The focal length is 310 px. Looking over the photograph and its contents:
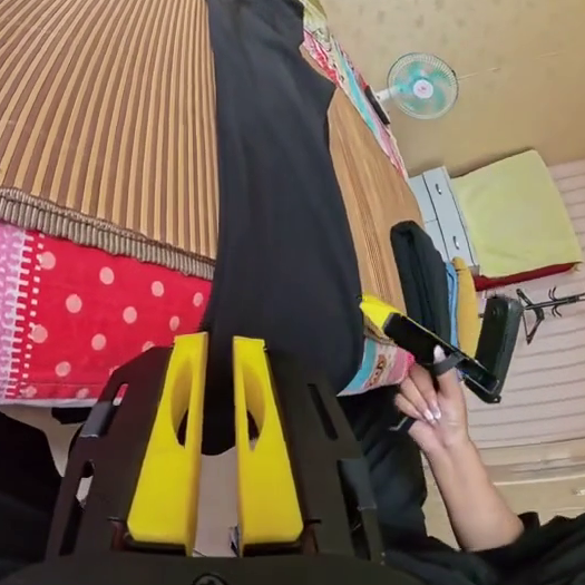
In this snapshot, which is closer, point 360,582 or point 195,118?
point 360,582

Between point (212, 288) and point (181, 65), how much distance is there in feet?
0.79

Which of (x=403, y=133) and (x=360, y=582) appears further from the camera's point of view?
(x=403, y=133)

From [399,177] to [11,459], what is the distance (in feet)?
5.37

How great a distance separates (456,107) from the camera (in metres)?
2.02

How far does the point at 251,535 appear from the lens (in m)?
0.05

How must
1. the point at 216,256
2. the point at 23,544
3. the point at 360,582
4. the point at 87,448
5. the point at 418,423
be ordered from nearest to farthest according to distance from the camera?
1. the point at 360,582
2. the point at 87,448
3. the point at 23,544
4. the point at 216,256
5. the point at 418,423

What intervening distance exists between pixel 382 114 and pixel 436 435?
1.83 meters

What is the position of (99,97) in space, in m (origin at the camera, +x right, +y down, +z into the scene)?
(-0.121, -0.141, 0.171)

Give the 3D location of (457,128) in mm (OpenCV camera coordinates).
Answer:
(1344, -1315, 2229)

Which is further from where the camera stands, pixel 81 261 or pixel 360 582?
pixel 81 261

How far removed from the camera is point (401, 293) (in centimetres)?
81.7

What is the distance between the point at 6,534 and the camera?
0.08 m

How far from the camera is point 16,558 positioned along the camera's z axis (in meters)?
0.07

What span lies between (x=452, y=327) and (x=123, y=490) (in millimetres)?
1049

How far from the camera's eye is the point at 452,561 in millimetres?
285

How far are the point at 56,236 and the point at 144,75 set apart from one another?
18.0 centimetres

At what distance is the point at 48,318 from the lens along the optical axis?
122 millimetres

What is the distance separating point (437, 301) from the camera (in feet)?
2.78

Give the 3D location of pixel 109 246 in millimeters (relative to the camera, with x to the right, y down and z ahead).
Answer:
(-95, -28, 150)

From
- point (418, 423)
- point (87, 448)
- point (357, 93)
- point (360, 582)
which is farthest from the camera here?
point (357, 93)

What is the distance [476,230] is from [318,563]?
9.891 feet

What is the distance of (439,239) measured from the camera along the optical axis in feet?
8.32
